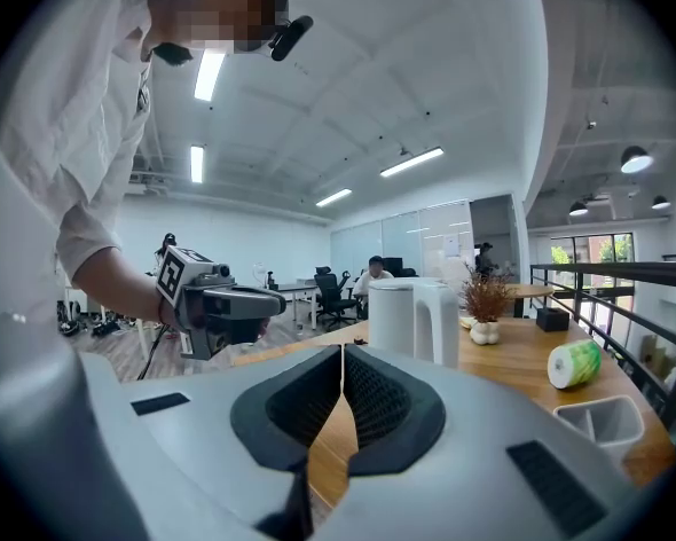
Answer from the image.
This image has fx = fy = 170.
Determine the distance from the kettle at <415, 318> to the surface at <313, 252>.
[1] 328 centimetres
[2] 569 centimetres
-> 2
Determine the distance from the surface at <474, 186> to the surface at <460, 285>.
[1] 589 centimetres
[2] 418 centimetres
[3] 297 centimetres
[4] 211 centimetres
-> 4
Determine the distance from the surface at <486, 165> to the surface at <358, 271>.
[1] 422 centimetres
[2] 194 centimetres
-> 1
